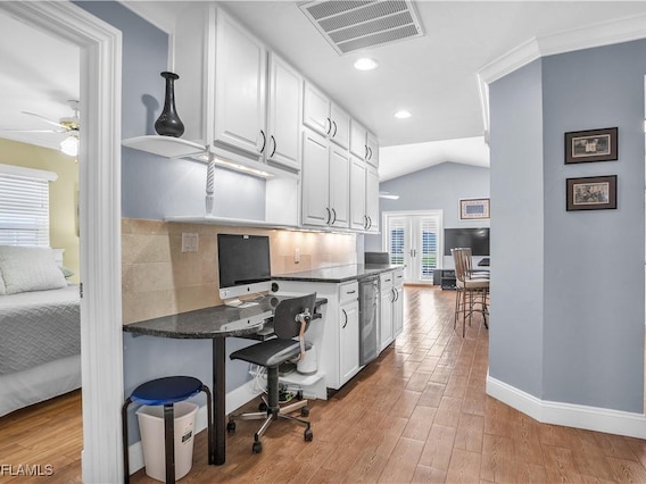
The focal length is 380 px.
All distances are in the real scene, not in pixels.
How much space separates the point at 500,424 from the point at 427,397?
0.59m

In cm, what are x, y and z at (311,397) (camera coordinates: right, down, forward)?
(-9, 118, 287)

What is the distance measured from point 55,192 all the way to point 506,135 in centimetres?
519

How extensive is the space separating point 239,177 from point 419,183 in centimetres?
840

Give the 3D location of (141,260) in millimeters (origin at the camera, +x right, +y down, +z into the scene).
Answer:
(-962, 100, 2041)

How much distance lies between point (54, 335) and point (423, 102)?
3642 millimetres

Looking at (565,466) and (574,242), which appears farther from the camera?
(574,242)

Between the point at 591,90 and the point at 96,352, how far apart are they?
3.25 meters

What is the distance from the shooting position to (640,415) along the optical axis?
224cm

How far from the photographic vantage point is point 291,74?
2851 mm

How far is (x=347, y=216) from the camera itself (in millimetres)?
3900

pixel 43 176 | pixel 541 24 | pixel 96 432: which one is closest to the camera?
pixel 96 432

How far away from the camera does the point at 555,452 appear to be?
2.08 m

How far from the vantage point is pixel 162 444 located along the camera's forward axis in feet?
6.22

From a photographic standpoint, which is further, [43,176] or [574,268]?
[43,176]

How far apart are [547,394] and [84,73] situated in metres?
3.27

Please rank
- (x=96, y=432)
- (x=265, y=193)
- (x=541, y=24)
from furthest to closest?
1. (x=265, y=193)
2. (x=541, y=24)
3. (x=96, y=432)

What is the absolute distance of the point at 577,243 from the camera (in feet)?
7.85

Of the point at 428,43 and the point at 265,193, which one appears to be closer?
the point at 428,43

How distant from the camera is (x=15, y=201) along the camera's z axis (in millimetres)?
4504

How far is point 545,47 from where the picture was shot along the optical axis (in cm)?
241

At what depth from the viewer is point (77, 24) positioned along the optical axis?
1.73m

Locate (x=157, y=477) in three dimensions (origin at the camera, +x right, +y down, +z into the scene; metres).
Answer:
(-0.83, 1.19, 1.92)
